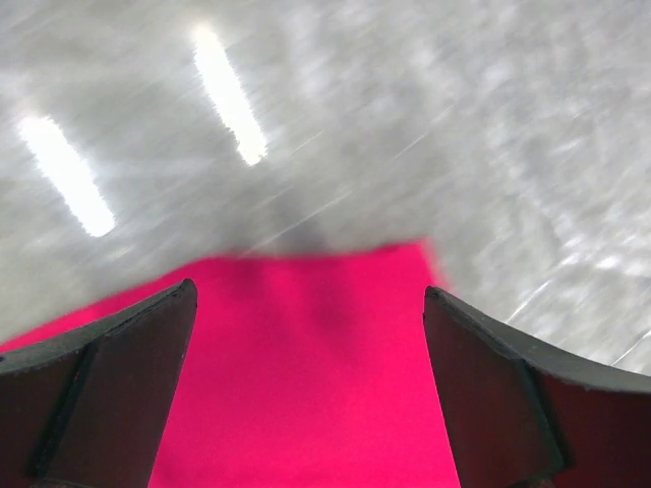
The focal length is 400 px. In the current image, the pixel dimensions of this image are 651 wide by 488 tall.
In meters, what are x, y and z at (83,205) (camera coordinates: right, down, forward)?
(-0.137, -0.023, 0.226)

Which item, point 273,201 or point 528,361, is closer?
point 528,361

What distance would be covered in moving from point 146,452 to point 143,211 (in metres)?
0.157

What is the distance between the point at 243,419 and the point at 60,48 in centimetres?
25.2

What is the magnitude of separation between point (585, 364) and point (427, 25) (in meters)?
0.241

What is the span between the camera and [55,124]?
0.212 meters

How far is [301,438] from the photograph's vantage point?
29.7 centimetres

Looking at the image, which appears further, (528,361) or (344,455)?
(344,455)

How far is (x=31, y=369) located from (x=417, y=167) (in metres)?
0.248

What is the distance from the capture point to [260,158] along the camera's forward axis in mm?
245

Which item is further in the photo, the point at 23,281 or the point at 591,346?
the point at 591,346

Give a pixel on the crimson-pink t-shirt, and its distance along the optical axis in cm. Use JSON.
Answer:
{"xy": [305, 427], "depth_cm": 29.6}

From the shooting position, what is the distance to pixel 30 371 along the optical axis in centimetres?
6.8

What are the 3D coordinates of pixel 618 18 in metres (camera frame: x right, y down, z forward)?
(0.216, -0.167, 0.289)

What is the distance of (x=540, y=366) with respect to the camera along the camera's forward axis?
0.245 ft

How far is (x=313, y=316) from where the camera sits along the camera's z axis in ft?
0.917

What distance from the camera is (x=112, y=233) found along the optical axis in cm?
23.3

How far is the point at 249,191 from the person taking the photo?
0.815 ft
